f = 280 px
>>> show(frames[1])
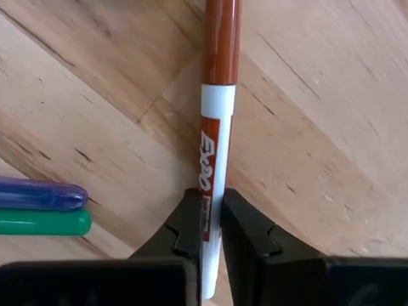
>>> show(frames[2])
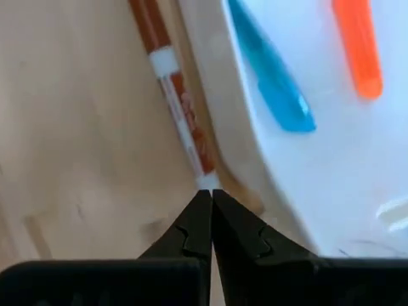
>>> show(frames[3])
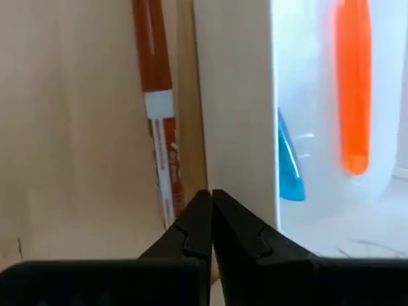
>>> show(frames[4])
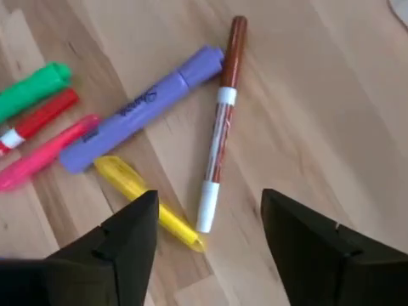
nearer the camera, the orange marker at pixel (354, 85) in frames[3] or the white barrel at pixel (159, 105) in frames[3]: the white barrel
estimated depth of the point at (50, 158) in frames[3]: 10.0 centimetres
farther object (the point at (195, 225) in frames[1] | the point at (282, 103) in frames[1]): the point at (282, 103) in frames[1]
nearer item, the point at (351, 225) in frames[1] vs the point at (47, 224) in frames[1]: the point at (47, 224) in frames[1]
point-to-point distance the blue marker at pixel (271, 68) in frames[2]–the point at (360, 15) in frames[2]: 5.8 centimetres
